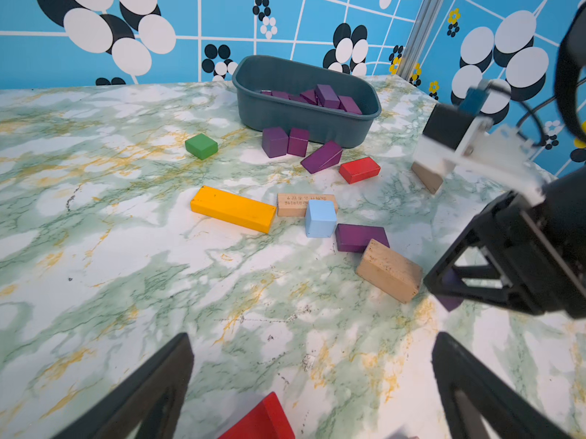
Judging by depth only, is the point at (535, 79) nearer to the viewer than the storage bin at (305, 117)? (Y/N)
N.
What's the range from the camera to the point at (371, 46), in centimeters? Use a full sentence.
The point at (371, 46) lies at roughly 67.6 centimeters from the camera.
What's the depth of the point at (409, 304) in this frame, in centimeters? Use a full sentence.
From the viewpoint of this photo, the point at (409, 304) is 26.9 centimeters away.
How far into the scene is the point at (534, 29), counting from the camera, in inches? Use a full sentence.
From the viewpoint of this photo, the point at (534, 29) is 19.0 inches away.
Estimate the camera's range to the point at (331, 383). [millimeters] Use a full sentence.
From the lens, the point at (331, 383) is about 215 millimeters away.
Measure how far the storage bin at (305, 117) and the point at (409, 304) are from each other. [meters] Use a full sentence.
Measured in 3D, the distance from the storage bin at (305, 117) to the point at (409, 304) is 0.286 meters.
